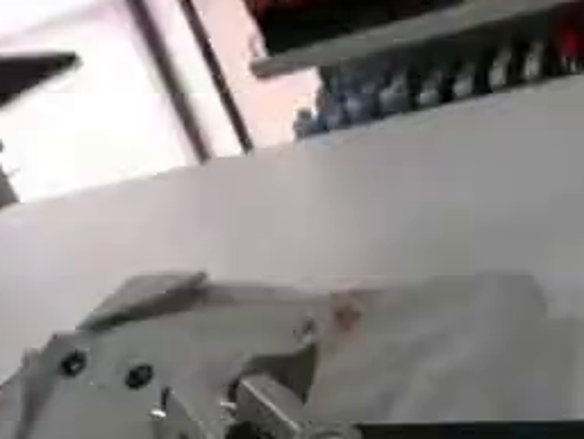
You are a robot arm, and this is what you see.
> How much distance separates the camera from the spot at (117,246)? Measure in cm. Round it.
65 cm
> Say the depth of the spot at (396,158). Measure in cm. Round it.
58 cm
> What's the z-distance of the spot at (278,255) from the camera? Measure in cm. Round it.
50 cm
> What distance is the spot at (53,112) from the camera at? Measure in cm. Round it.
276 cm
